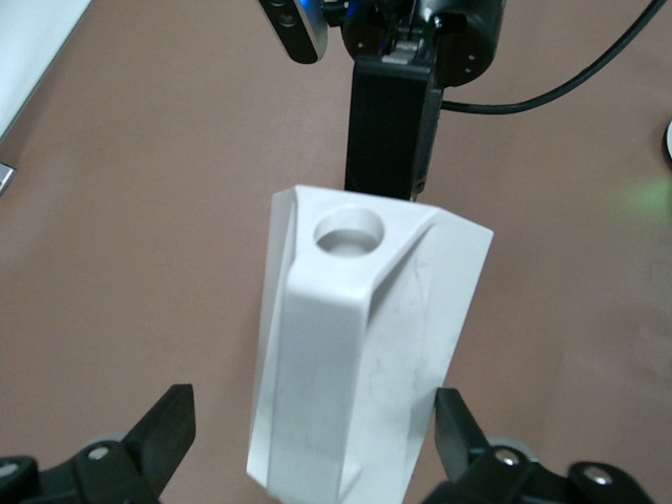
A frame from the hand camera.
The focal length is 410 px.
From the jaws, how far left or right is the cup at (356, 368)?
right 15 mm
